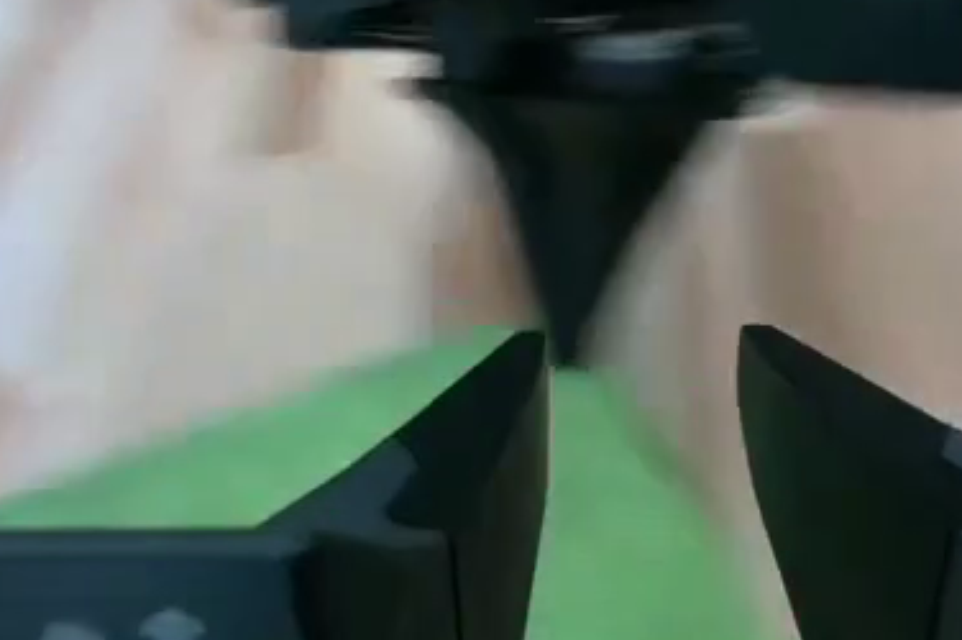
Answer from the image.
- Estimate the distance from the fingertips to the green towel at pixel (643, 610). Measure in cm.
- Approximately 10.8 centimetres
